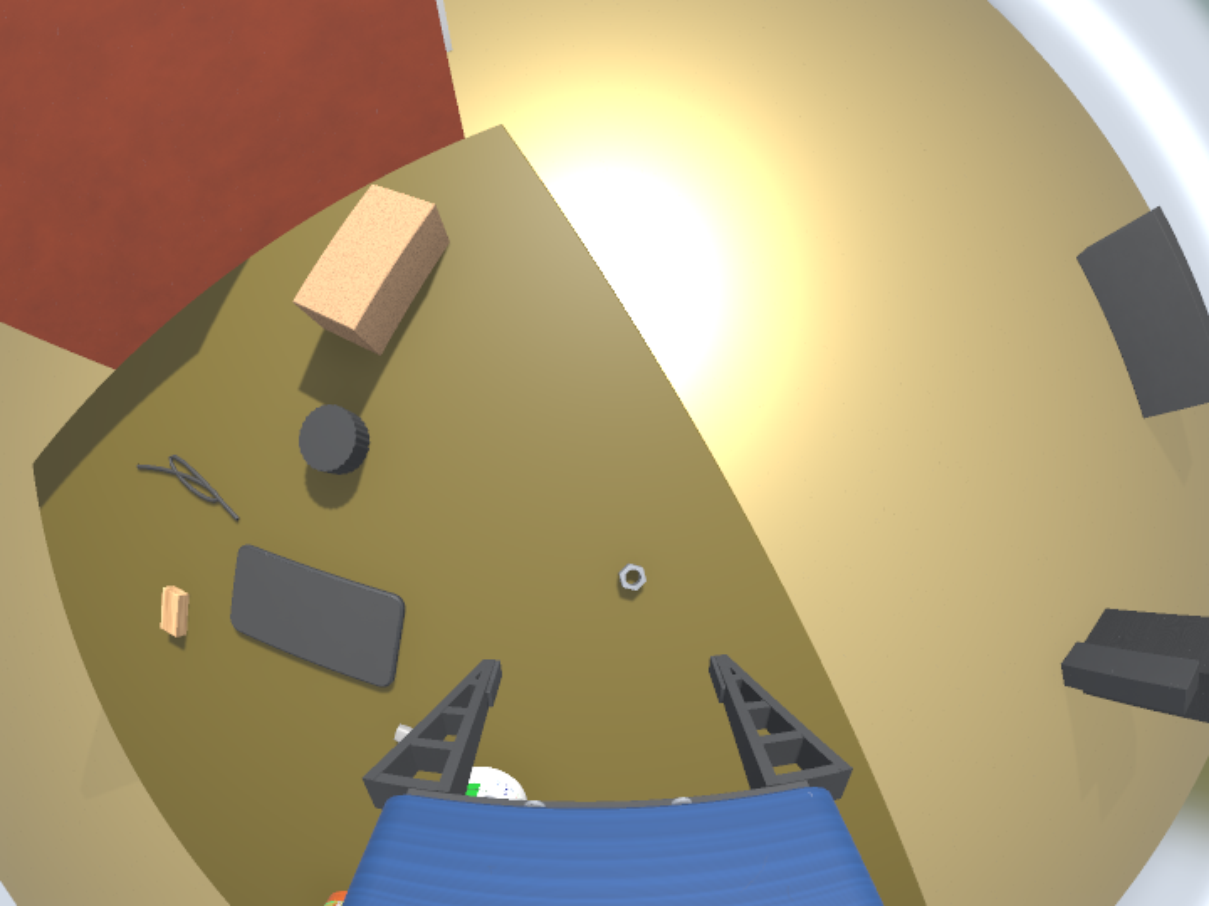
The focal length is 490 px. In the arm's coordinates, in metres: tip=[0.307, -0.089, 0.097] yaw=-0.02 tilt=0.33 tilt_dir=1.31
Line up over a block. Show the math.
Block: at (175, 611)
Going straight down, the gripper lands at: (585, 598)
Gap right in the image ≈ -0.336 m
Gap up in the image ≈ -0.029 m
Image right, in the arm's axes = (cos(yaw), sin(yaw)) = (cos(-0.02), sin(-0.02)) = (1.000, -0.020)
Image up, in the arm's axes = (-sin(yaw), cos(yaw)) = (0.020, 1.000)
Move = gap right × image right + gap up × image up = -0.336 × (1.000, -0.020) + (-0.029) × (0.020, 1.000) = (-0.337, -0.022) m
New position = tip + move = (0.307, -0.089) + (-0.337, -0.022) = (-0.030, -0.111) m
Distance to move = √((-0.337)² + (-0.022)²) = 0.338 m
Lined up before moving (within 0.02 m)? 0.338 ≥ 0.02, so no
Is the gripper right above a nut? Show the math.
Nut: at (640, 579)
Going straight down, the gripper lands at: (585, 598)
Gap right in the image ≈ 0.037 m
Gap up in the image ≈ 0.013 m
Image right, in the arm's axes = (cos(yaw), sin(yaw)) = (cos(-0.02), sin(-0.02)) = (1.000, -0.020)
Image up, in the arm's axes = (-sin(yaw), cos(yaw)) = (0.020, 1.000)
Move = gap right × image right + gap up × image up = 0.037 × (1.000, -0.020) + 0.013 × (0.020, 1.000) = (0.037, 0.012) m
New position = tip + move = (0.307, -0.089) + (0.037, 0.012) = (0.344, -0.077) m
Distance to move = √(0.037² + 0.012²) = 0.039 m
Lined up (within 0.02 m)? 0.039 ≥ 0.02, so no
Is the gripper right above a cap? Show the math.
Cap: at (333, 440)
Going straight down, the gripper lands at: (585, 598)
Gap right in the image ≈ -0.170 m
Gap up in the image ≈ 0.107 m
Image right, in the arm's axes = (cos(yaw), sin(yaw)) = (cos(-0.02), sin(-0.02)) = (1.000, -0.020)
Image up, in the arm's axes = (-sin(yaw), cos(yaw)) = (0.020, 1.000)
Move = gap right × image right + gap up × image up = -0.170 × (1.000, -0.020) + 0.107 × (0.020, 1.000) = (-0.168, 0.110) m
New position = tip + move = (0.307, -0.089) + (-0.168, 0.110) = (0.139, 0.021) m
Distance to move = √((-0.168)² + 0.110²) = 0.201 m
Lined up (within 0.02 m)? 0.201 ≥ 0.02, so no
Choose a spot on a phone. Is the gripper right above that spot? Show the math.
Phone: at (318, 616)
Going straight down, the gripper lands at: (585, 598)
Gap right in the image ≈ -0.193 m
Gap up in the image ≈ -0.017 m
Image right, in the arm's axes = (cos(yaw), sin(yaw)) = (cos(-0.02), sin(-0.02)) = (1.000, -0.020)
Image up, in the arm's axes = (-sin(yaw), cos(yaw)) = (0.020, 1.000)
Move = gap right × image right + gap up × image up = -0.193 × (1.000, -0.020) + (-0.017) × (0.020, 1.000) = (-0.193, -0.013) m
New position = tip + move = (0.307, -0.089) + (-0.193, -0.013) = (0.114, -0.102) m
Distance to move = √((-0.193)² + (-0.013)²) = 0.193 m
Lined up (within 0.02 m)? 0.193 ≥ 0.02, so no
